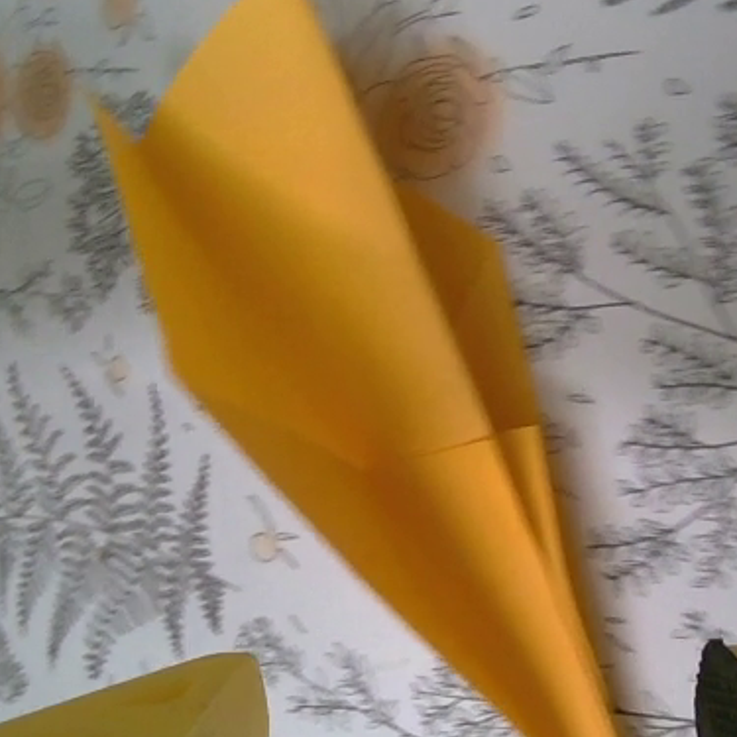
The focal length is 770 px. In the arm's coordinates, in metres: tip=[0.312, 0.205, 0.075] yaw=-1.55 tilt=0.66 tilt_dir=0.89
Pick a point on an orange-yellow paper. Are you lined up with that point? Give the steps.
Orange-yellow paper: pixel (339, 321)
Going straight down, the gripper lands at: (652, 563)
Offset right in the image ≈ -0.061 m
Offset up in the image ≈ 0.048 m
Image right, in the arm's axes = (cos(yaw), sin(yaw)) = (cos(-1.55), sin(-1.55)) = (0.021, -1.000)
Image up, in the arm's axes = (-sin(yaw), cos(yaw)) = (1.000, 0.021)
Move = offset right * image right + offset up * image up = -0.061 * (0.021, -1.000) + 0.048 * (1.000, 0.021) = (0.047, 0.062) m
New position = tip + move = (0.312, 0.205) + (0.047, 0.062) = (0.359, 0.267) m
Distance to move = sqrt(0.047^2 + 0.062^2) = 0.078 m
Lined up (within 0.02 m)? 0.078 >= 0.02, so no
